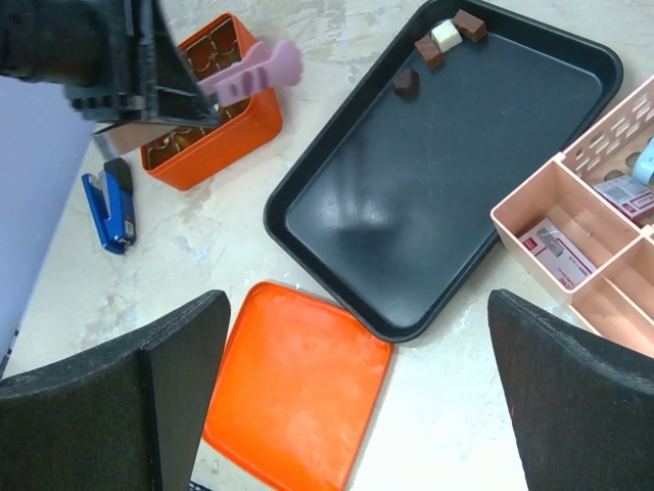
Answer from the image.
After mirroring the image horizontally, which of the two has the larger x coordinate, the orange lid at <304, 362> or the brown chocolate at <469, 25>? the orange lid
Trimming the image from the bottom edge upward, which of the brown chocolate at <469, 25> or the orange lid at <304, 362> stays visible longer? the brown chocolate
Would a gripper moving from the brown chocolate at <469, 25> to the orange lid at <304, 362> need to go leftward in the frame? yes
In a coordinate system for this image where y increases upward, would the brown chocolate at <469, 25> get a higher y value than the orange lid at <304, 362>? yes
